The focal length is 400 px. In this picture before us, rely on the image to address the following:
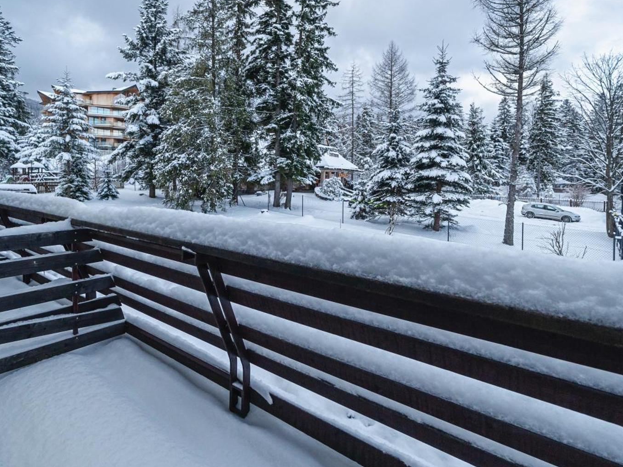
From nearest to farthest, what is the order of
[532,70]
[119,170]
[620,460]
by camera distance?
[620,460], [532,70], [119,170]

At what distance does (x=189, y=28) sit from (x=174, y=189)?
7.73 m

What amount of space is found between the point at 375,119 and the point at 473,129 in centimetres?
920

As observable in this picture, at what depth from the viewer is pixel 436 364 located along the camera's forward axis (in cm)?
132

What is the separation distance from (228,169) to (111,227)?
54.1ft

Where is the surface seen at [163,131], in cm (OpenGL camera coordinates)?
(-832, 565, -2272)

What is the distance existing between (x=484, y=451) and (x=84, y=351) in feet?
8.71

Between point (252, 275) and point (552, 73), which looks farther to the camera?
point (552, 73)

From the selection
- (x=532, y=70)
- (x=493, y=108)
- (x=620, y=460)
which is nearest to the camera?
(x=620, y=460)

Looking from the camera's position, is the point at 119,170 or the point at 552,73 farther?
the point at 119,170

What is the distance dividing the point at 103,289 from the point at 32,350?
603 mm

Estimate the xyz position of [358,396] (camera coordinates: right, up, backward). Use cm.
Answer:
(20, -69, -167)

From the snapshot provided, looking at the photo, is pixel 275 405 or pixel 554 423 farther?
pixel 275 405

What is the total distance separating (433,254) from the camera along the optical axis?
46.9 inches

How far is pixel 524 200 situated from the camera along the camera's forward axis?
36.2m

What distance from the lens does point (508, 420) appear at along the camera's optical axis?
123 centimetres

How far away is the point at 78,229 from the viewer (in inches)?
117

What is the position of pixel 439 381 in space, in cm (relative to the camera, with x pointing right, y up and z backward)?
(46, -53, -141)

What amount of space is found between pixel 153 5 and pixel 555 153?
32.7m

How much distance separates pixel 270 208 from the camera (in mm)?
23995

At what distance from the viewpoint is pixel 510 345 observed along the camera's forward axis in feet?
3.63

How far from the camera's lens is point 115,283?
9.91 feet

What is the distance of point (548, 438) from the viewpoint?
1.15 metres
